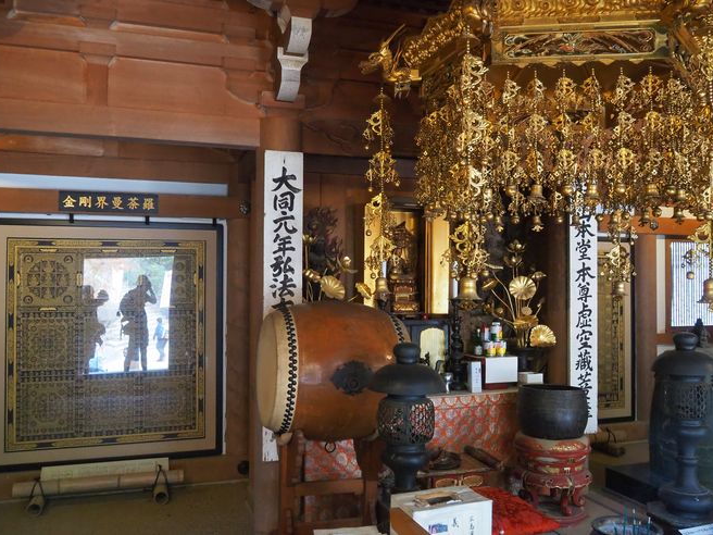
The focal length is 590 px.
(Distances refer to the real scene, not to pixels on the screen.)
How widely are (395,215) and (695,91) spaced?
7.90 ft

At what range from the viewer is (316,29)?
3835mm

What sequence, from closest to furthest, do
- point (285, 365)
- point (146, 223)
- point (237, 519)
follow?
point (285, 365), point (237, 519), point (146, 223)

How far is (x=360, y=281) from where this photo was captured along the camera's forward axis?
4633 millimetres

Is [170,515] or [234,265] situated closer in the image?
[170,515]

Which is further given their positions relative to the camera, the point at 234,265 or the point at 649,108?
the point at 234,265

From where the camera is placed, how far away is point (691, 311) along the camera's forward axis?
22.6 ft

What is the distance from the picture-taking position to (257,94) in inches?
142

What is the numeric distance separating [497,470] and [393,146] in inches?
89.2

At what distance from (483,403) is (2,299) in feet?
12.7

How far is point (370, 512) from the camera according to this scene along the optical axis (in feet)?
10.4

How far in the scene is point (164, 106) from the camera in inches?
135

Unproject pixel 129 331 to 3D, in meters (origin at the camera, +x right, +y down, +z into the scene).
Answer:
(-1.95, 0.55, 5.07)

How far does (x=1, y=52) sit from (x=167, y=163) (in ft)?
6.49

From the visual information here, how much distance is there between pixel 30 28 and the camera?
10.6ft

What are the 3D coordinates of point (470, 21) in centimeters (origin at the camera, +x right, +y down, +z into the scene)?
(49, -107, 253)

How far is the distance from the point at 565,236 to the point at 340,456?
246cm

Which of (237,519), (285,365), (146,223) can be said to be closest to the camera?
(285,365)

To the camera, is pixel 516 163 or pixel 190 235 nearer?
pixel 516 163

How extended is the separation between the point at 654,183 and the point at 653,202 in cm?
15

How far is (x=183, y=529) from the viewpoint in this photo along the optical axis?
13.6ft

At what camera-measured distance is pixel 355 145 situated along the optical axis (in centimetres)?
396

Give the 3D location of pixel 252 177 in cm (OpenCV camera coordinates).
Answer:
(-86, -75, 488)
